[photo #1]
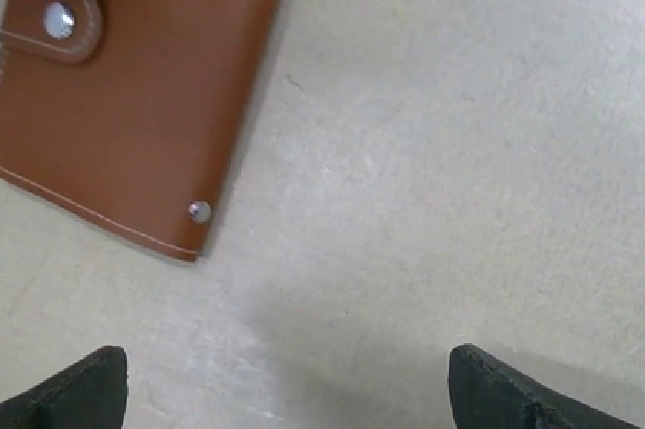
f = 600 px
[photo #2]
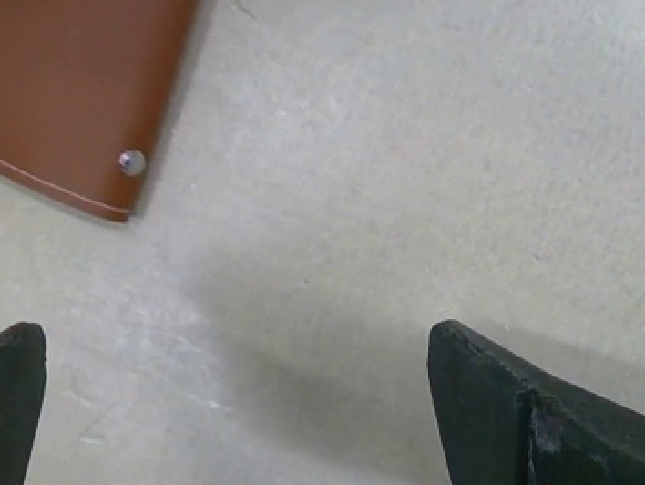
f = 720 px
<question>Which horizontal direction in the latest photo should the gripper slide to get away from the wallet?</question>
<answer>right</answer>
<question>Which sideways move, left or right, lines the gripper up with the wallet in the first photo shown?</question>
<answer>left</answer>
